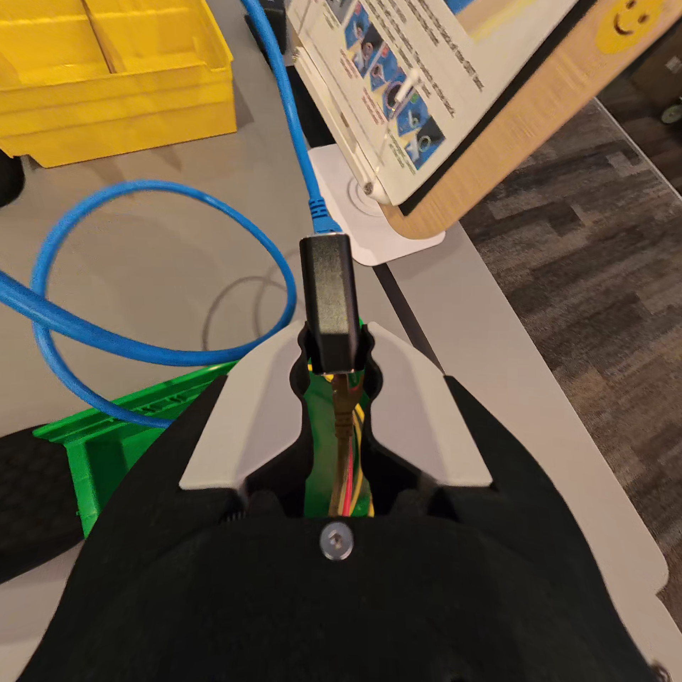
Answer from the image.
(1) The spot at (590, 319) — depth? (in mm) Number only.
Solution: 1368
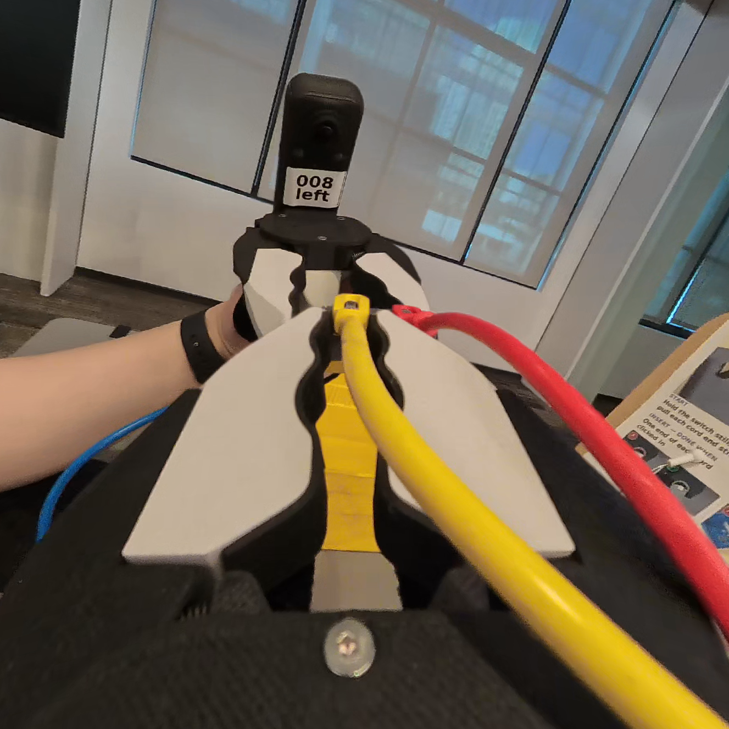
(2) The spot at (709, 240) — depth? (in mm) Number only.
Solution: 3729
